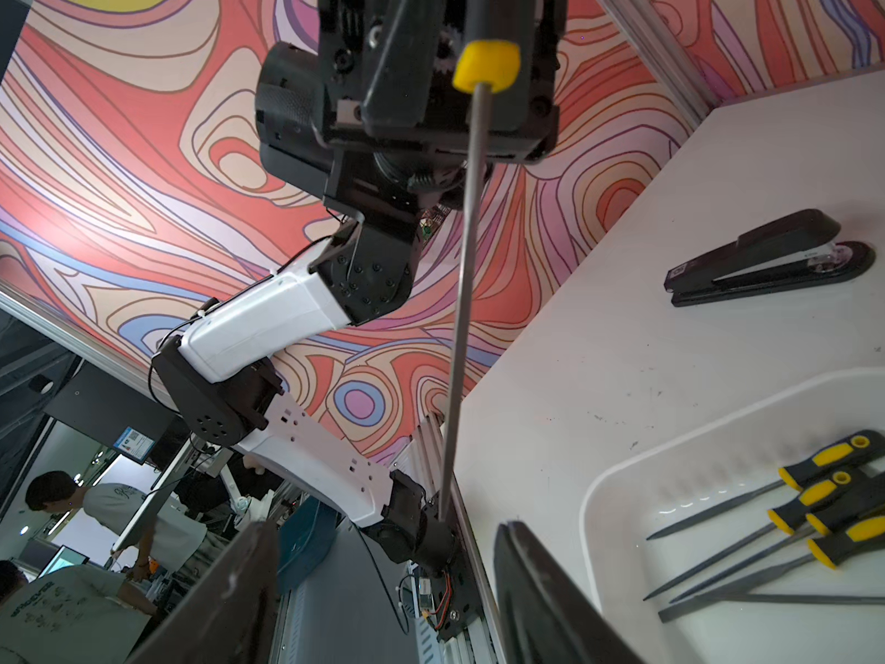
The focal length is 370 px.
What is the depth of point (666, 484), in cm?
33.7
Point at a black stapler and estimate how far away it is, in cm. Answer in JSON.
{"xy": [787, 254], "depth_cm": 35.8}
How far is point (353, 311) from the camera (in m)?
0.298
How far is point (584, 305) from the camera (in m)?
0.616
